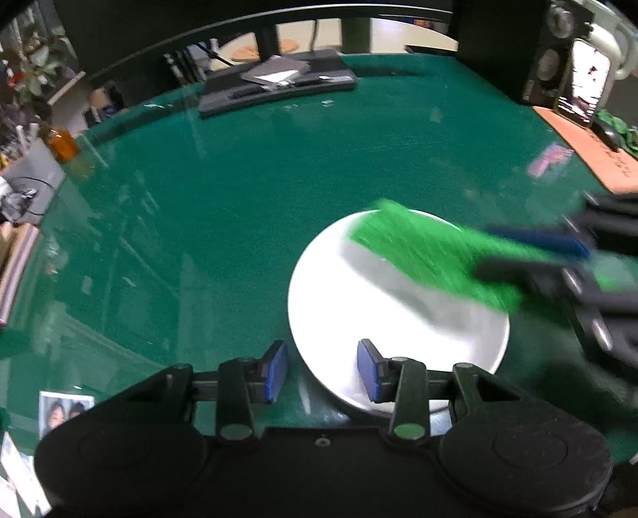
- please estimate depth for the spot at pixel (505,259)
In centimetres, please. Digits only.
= 11.4
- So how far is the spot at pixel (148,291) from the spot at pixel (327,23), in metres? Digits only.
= 1.000
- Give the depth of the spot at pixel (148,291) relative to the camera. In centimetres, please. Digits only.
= 21.1
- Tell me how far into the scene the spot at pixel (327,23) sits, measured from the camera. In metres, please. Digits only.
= 0.719
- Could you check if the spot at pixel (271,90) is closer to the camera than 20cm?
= No
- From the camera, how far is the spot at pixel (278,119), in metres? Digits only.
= 0.319
